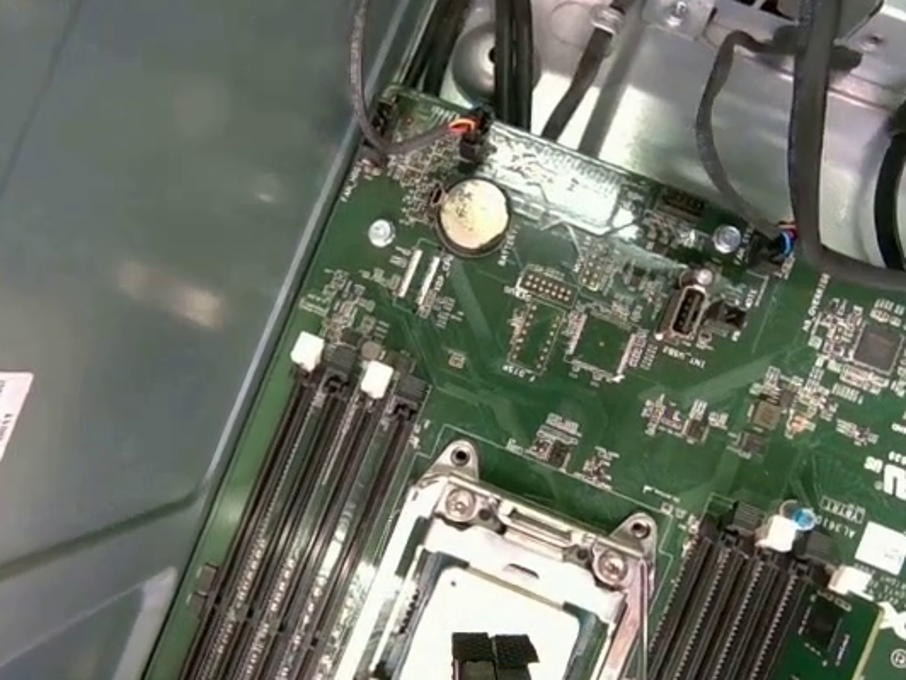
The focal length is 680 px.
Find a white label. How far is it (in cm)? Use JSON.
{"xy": [886, 546], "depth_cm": 19.1}
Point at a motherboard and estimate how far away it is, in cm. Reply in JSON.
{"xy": [567, 409], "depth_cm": 19.7}
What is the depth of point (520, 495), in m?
0.197
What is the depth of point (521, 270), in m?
0.198
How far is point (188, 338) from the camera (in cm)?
14.8
